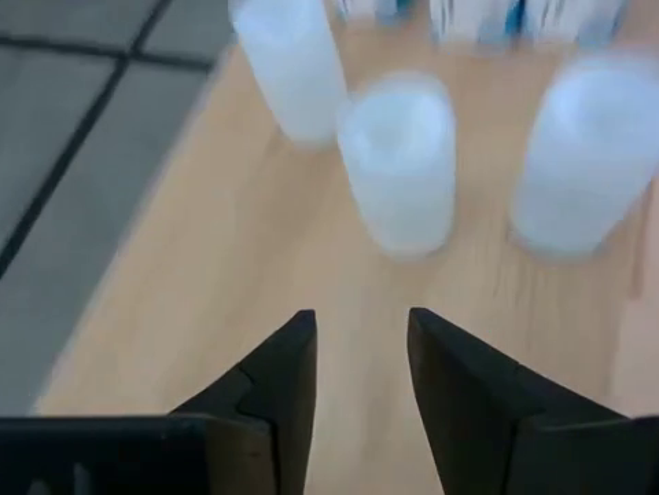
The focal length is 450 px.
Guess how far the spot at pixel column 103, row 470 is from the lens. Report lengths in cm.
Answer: 3.6 cm
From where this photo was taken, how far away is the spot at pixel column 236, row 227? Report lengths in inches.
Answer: 7.4 in
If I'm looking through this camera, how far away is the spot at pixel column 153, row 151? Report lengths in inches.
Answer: 64.2 in
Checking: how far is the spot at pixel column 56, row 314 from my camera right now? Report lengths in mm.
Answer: 1466 mm
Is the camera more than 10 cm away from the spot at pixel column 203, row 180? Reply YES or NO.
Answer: YES
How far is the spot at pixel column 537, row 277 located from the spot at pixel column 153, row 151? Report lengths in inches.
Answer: 66.3 in
